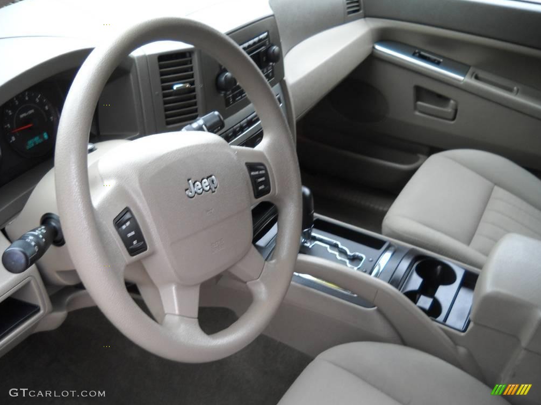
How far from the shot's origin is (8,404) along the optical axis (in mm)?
1551

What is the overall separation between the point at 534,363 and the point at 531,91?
129 centimetres

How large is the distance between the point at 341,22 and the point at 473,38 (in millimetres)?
487

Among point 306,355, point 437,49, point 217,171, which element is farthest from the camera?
point 437,49

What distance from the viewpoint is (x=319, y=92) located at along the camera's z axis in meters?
1.92

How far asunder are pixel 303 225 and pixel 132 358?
69 centimetres

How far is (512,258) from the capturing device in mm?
1146

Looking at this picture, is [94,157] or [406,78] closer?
[94,157]

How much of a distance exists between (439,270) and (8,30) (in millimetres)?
1085

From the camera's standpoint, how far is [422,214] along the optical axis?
5.11 feet

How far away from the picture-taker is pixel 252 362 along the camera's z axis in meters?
1.64

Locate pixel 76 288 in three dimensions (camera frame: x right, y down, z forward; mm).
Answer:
(-368, 164, 1079)

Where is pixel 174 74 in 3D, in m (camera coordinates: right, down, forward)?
(-0.20, -0.27, 1.22)

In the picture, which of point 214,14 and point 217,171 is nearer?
point 217,171

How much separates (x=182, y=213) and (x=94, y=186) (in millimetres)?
129

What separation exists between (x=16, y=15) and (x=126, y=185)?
625mm

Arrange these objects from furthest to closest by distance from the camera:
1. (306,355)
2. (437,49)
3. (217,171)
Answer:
(437,49)
(306,355)
(217,171)

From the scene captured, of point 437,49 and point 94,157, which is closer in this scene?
point 94,157

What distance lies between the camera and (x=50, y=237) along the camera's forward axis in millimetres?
827

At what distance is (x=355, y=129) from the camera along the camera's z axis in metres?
2.33

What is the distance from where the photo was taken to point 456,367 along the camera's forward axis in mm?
1182

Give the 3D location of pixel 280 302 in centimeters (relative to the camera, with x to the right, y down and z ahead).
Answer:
(2, 17, 98)

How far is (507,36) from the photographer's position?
2.03m
